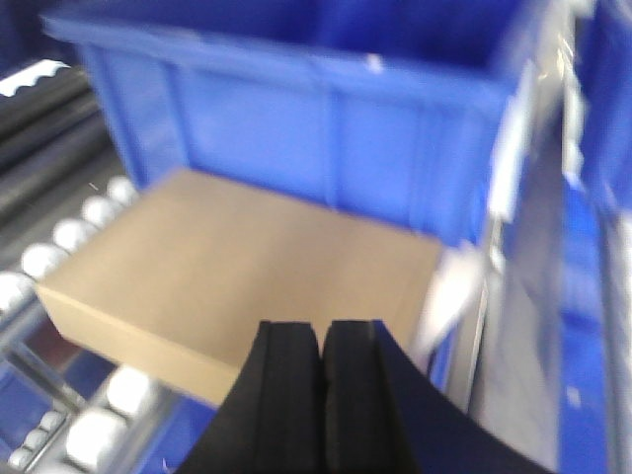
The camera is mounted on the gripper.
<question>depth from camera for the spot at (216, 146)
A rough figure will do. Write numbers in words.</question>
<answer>thirty-nine centimetres</answer>
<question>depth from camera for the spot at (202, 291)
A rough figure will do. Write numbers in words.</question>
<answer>thirty centimetres</answer>
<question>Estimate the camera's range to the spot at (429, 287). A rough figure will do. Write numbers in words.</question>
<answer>thirty-one centimetres</answer>
